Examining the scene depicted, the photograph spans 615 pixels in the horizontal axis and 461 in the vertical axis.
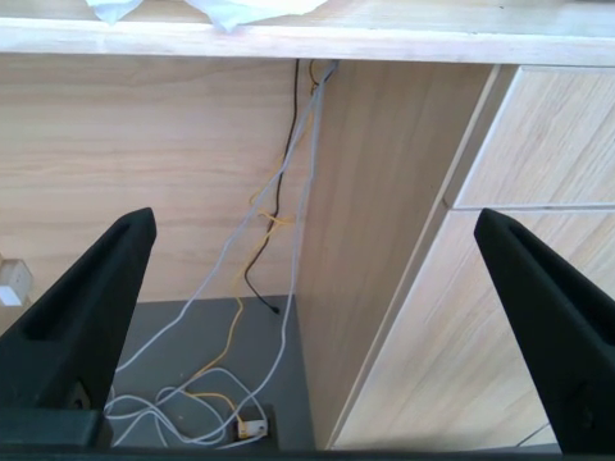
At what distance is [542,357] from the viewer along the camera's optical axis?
102 millimetres

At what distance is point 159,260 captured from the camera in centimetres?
104.4

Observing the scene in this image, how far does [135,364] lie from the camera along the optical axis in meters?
1.041

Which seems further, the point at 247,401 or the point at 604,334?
the point at 247,401

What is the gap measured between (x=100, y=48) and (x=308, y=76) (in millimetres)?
541

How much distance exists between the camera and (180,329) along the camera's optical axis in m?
1.108

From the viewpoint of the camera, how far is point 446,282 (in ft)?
1.481

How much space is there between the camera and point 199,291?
45.43 inches

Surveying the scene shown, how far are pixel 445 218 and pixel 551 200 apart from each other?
111 millimetres

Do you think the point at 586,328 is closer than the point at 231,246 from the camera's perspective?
Yes

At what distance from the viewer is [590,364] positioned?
0.279 feet

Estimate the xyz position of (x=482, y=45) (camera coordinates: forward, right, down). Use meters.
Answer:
(0.283, 0.112, -0.120)

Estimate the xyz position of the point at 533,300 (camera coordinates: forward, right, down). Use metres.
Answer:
(0.105, 0.054, 0.017)

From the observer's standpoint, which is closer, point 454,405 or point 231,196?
point 454,405

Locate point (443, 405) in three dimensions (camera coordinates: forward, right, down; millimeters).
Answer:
(689, 217, 283)

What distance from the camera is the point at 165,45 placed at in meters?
0.245

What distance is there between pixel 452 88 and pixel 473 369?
1.376 feet

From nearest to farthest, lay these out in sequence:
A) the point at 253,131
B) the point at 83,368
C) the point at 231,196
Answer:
the point at 83,368 < the point at 253,131 < the point at 231,196

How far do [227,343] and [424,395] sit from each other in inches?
23.38

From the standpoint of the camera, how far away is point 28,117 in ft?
2.411

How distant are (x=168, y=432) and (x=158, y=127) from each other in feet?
2.241

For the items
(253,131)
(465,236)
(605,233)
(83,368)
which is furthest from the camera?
(253,131)

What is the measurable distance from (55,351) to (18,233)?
1045 millimetres
